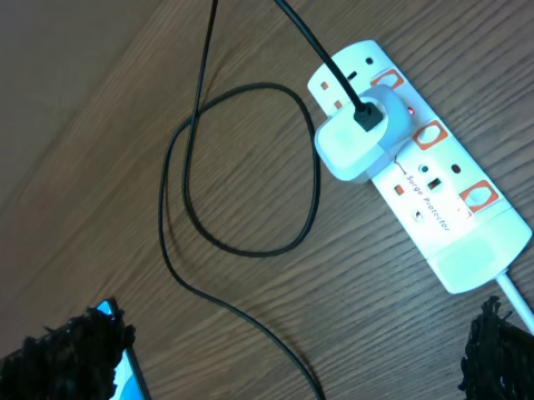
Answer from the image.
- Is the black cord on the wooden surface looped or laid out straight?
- The black cord is looped.
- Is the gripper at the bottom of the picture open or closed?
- The gripper is open.
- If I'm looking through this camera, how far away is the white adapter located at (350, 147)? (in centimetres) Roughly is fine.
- Roughly 25 centimetres from the viewpoint.
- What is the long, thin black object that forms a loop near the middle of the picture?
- Cable
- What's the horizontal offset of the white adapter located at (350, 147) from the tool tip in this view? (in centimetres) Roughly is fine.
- From here, 4 centimetres to the right.
